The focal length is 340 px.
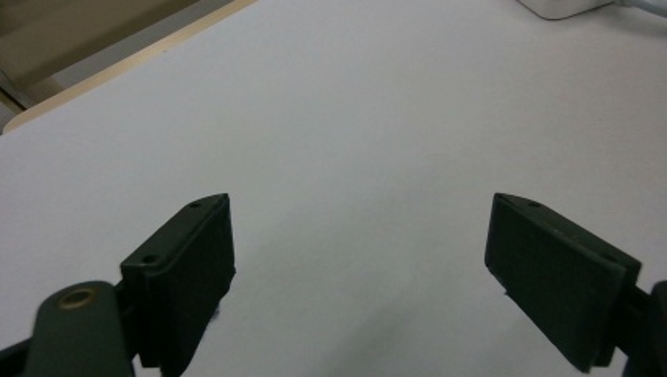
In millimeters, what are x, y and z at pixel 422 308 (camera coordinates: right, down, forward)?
(37, 50, 142)

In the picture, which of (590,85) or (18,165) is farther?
(18,165)

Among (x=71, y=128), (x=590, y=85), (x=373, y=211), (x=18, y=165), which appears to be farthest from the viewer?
(x=71, y=128)

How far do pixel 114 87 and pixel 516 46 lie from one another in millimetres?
361

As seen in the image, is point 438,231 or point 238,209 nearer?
point 438,231

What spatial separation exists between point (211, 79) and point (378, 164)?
190 millimetres

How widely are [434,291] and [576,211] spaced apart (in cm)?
7.5

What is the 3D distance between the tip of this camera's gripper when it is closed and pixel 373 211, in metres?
0.065

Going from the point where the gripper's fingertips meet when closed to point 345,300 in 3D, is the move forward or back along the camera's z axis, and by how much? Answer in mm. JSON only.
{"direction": "forward", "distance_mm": 38}

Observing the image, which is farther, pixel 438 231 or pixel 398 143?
pixel 398 143

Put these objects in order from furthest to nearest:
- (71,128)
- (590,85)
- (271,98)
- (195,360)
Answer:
(71,128) > (271,98) > (590,85) > (195,360)

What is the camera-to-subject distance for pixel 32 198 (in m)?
0.252

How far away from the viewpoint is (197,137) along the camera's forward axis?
254mm

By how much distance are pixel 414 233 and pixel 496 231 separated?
7.0 cm

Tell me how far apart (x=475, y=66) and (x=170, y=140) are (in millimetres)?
227

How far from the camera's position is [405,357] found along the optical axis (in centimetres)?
13.3

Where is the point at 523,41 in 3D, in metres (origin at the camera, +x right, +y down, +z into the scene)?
(0.133, -0.103, 0.238)

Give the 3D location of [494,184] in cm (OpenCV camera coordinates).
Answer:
(8.1, -0.2, 17.1)

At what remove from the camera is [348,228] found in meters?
0.174

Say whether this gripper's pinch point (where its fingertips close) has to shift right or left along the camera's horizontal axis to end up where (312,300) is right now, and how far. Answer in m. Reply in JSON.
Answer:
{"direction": "left", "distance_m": 0.019}

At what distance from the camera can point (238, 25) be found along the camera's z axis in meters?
0.365

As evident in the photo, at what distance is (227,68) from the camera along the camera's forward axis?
31.0 centimetres

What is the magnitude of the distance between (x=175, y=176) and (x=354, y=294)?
0.496ft

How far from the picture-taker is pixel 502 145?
0.608ft

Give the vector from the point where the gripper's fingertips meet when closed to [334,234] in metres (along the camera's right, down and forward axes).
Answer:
(-0.009, 0.016, 0.061)

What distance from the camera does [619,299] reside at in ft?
0.214

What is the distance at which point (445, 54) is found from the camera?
9.79 inches
